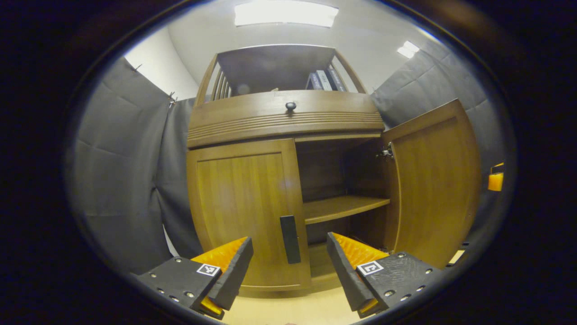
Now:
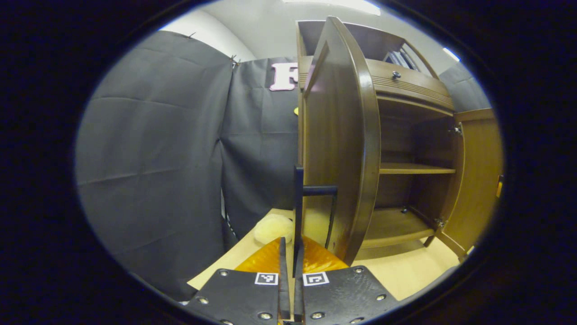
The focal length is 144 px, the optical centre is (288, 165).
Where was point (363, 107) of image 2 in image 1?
moved
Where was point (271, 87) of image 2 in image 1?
hidden
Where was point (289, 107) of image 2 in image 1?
hidden
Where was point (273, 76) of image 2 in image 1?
hidden
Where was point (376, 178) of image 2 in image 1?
moved
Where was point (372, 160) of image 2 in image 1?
moved
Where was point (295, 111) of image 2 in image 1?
hidden
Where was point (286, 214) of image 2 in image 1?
hidden
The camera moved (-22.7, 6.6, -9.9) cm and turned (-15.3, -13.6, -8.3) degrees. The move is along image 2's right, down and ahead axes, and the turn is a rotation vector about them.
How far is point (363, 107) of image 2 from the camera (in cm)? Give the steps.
Match in image 1: it moved, so can't triangulate
Depth by eye ~ 8.4 cm
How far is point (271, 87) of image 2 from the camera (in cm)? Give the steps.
Match in image 1: hidden, so can't triangulate
Depth by eye ~ 94.5 cm
